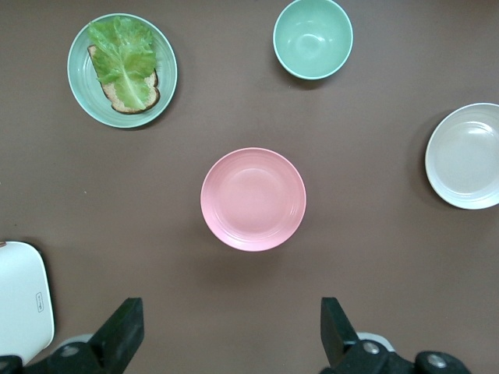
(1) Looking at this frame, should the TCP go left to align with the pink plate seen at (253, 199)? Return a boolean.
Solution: False
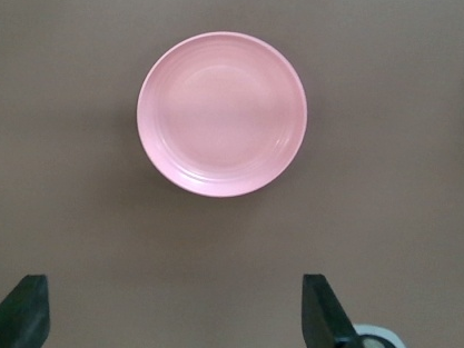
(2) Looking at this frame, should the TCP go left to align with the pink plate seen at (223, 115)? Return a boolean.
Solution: False
